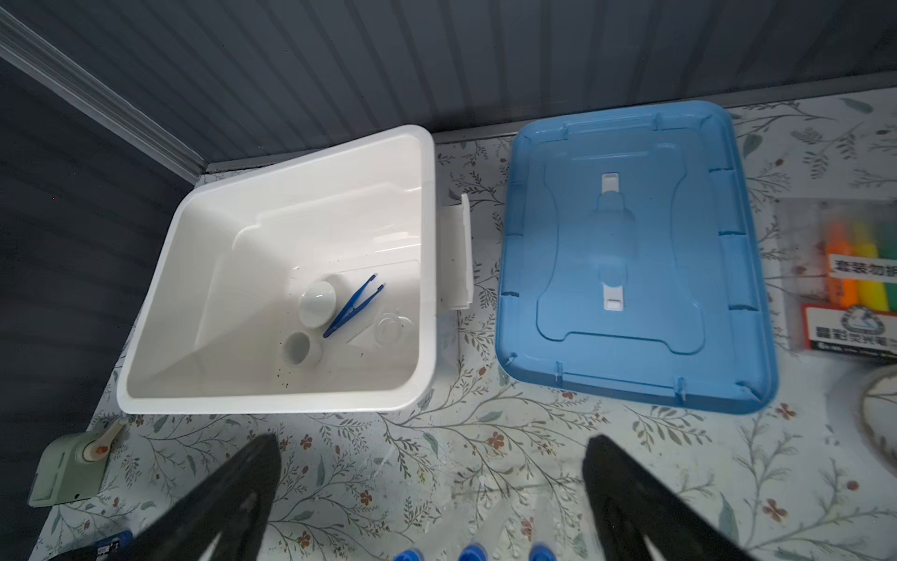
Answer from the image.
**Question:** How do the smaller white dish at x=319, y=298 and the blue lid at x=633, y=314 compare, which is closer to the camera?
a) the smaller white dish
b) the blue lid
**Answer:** b

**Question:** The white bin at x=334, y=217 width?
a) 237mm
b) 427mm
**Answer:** a

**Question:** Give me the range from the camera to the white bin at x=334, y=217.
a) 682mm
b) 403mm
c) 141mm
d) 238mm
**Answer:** b

